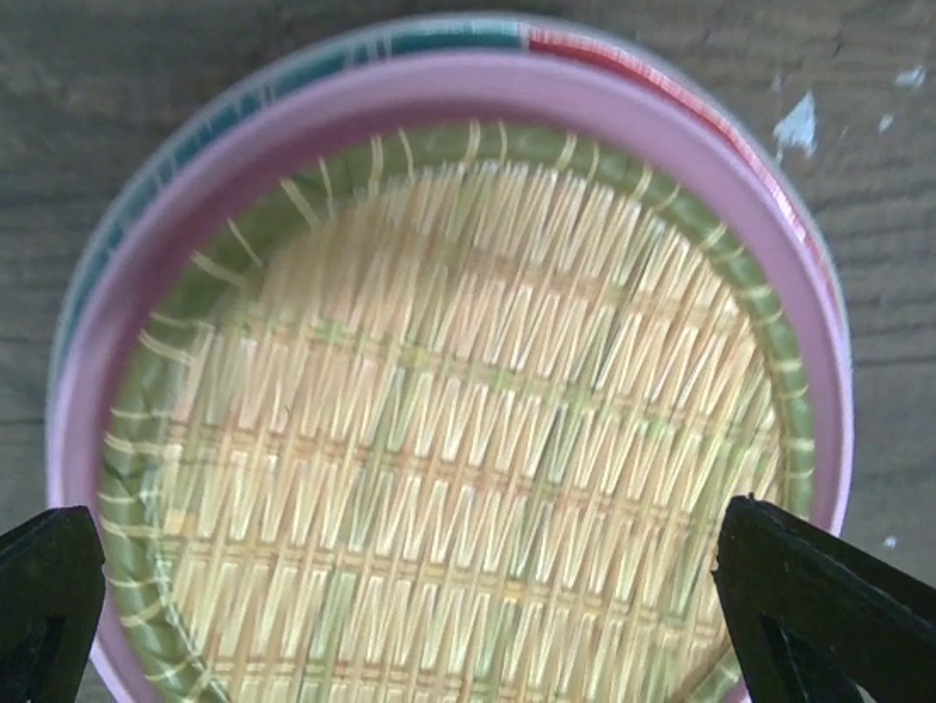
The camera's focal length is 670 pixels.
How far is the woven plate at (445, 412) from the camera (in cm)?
16.6
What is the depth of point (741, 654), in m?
0.089
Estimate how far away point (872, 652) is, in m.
0.064
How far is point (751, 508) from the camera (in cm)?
8.7
